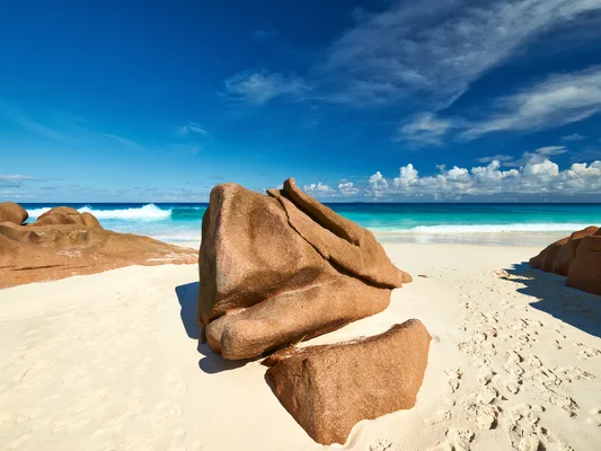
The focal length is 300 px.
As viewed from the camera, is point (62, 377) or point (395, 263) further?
point (395, 263)

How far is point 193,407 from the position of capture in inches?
132

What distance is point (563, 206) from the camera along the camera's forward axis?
7054 cm

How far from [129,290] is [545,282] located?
1020 centimetres

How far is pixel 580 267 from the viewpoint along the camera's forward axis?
6.55 m

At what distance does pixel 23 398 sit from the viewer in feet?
11.6

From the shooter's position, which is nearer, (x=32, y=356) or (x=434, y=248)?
(x=32, y=356)

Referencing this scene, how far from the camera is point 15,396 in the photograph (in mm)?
3563

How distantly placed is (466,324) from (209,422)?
422cm

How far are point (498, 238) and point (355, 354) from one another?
19742 millimetres

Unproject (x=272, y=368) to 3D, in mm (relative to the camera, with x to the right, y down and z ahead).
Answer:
(-337, 1750, 3691)

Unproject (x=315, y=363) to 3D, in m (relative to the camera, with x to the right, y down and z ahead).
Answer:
(0.16, 1.47, 3.19)

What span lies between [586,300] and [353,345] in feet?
18.2

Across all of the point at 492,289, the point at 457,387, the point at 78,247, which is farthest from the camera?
the point at 78,247

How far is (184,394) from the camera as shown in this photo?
11.7 feet

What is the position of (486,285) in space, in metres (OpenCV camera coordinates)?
(4.61, 1.50, 7.24)

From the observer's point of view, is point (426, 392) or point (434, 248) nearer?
point (426, 392)

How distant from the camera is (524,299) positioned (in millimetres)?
6143

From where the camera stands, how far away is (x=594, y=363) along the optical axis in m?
3.78

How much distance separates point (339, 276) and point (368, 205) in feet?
251

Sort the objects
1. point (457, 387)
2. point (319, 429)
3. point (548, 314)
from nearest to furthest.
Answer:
1. point (319, 429)
2. point (457, 387)
3. point (548, 314)

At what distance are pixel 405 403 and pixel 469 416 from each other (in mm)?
636

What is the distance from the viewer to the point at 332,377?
3.15 m
